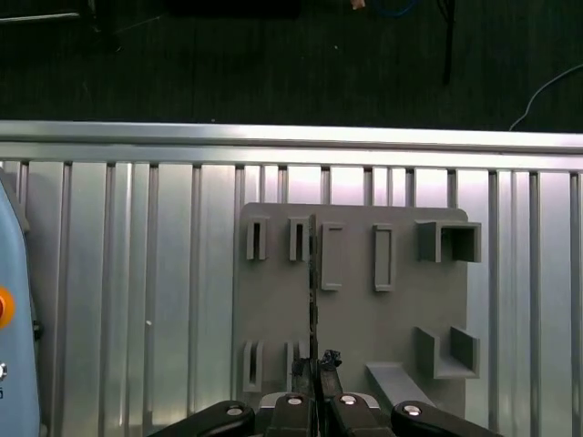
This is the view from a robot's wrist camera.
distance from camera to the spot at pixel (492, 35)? 120 cm
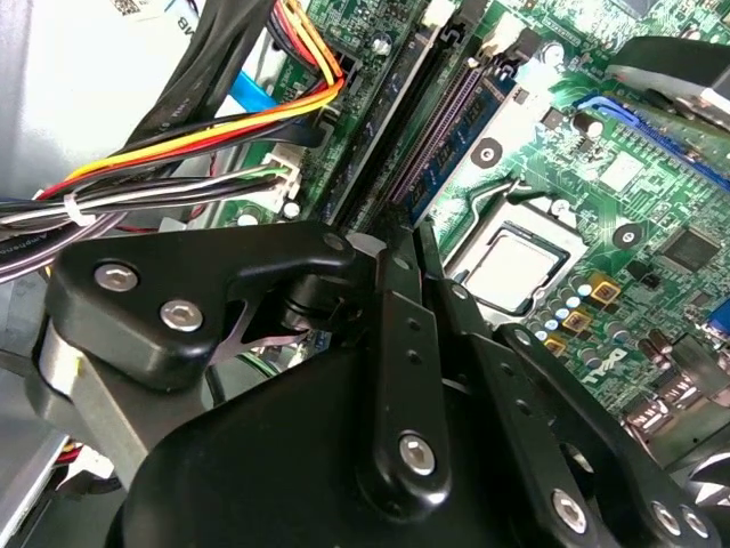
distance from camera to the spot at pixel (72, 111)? 18 cm
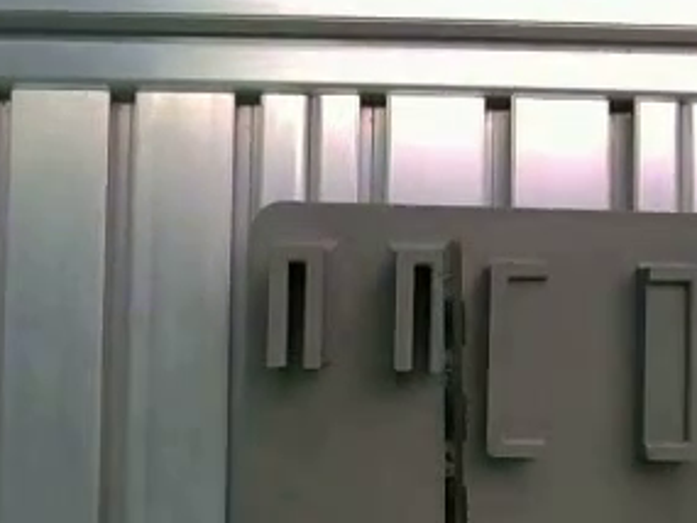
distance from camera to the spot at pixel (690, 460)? 29 cm
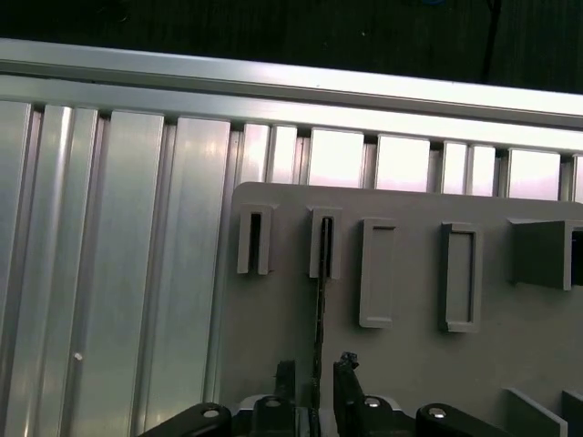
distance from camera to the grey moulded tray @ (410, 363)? 20 cm
